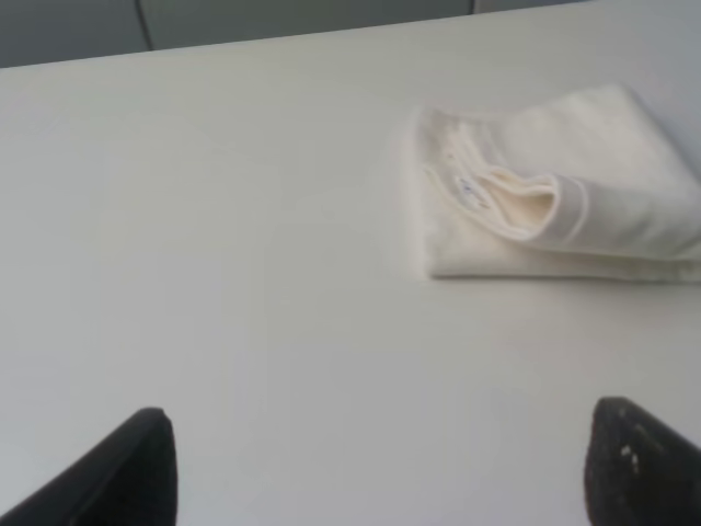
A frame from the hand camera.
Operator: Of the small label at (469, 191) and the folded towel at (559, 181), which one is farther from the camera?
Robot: the small label
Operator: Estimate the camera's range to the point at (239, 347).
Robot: 43.6 centimeters
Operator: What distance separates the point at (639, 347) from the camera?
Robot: 45.2 centimeters
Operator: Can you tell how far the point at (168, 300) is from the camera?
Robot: 45.7 centimeters
